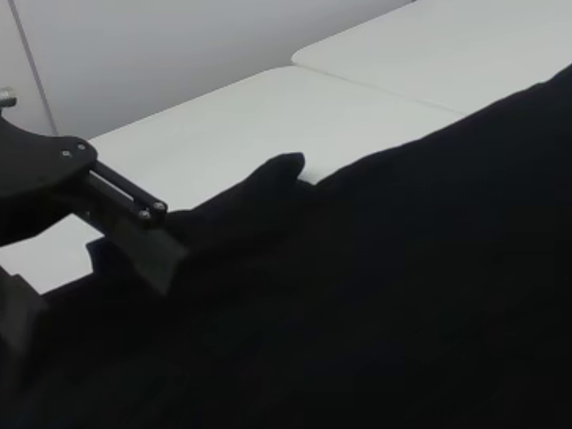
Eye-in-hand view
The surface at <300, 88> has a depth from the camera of 32.1 inches.
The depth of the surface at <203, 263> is 21.2 inches.
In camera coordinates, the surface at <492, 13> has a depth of 34.7 inches.
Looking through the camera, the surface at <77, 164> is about 14.6 inches away.
